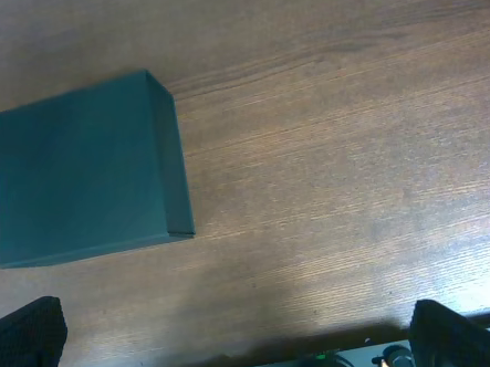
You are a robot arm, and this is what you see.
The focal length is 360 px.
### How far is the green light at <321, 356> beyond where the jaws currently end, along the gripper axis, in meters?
0.18 m

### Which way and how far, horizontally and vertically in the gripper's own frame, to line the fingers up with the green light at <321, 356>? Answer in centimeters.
right by 8 cm, down by 23 cm

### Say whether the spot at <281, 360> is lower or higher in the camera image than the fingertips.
lower

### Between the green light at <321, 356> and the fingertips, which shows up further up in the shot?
the fingertips

